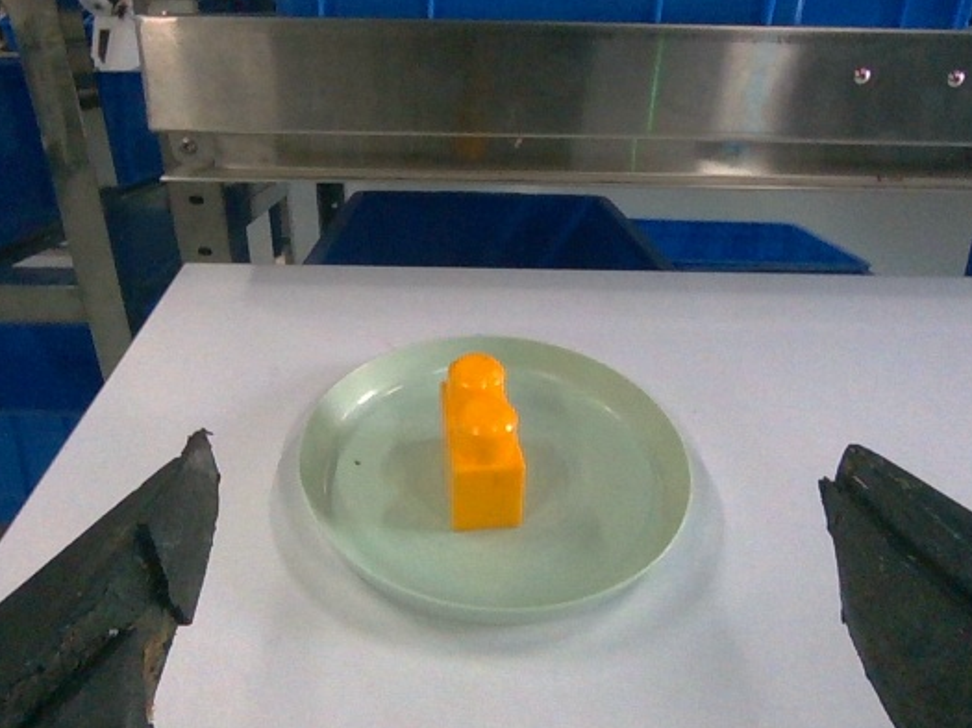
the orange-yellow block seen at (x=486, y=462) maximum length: 8 cm.
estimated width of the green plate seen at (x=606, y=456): 17 cm.
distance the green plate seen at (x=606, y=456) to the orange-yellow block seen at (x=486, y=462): 8 cm.
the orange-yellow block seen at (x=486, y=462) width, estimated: 3 cm.
